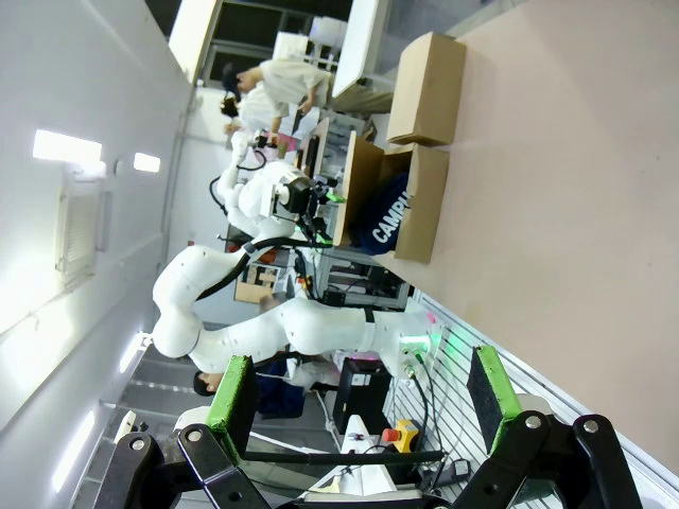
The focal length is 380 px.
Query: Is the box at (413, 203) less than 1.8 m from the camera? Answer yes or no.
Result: Yes.
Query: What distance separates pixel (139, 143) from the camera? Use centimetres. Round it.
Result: Approximately 384 cm.
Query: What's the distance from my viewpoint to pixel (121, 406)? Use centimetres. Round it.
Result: Approximately 353 cm.
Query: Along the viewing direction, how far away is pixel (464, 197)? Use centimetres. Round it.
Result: Approximately 71 cm.
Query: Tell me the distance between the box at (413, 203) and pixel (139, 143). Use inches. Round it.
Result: Approximately 161 in.
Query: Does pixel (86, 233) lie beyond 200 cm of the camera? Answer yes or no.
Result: Yes.
